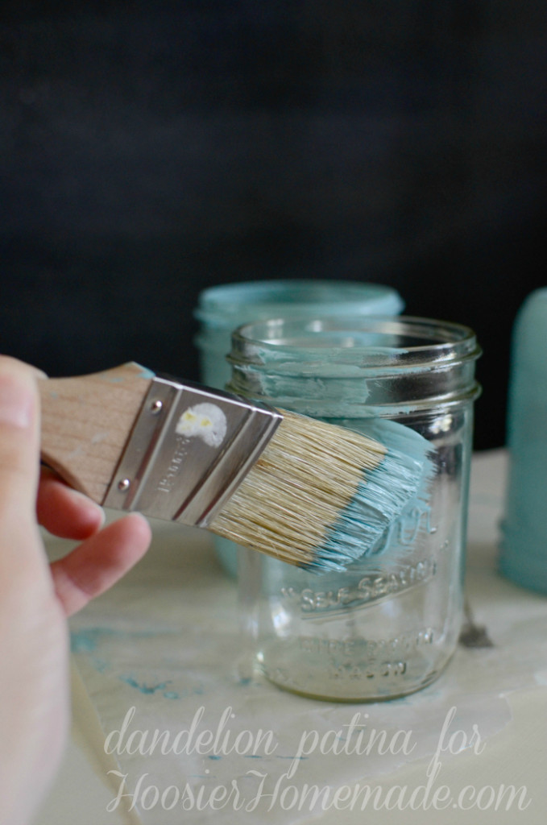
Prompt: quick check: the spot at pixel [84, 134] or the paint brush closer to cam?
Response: The paint brush is nearer the lens.

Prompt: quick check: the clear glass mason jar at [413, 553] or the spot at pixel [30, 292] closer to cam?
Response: The clear glass mason jar at [413, 553] is nearer the lens.

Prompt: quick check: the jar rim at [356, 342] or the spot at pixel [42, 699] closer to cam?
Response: The spot at pixel [42, 699] is nearer the lens.

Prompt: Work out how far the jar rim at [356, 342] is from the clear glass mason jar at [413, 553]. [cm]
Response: Approximately 9.3 cm.

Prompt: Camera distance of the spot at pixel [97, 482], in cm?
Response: It's 34.0 cm away.

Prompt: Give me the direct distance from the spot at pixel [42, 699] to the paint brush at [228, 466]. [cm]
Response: About 8.4 cm apart.

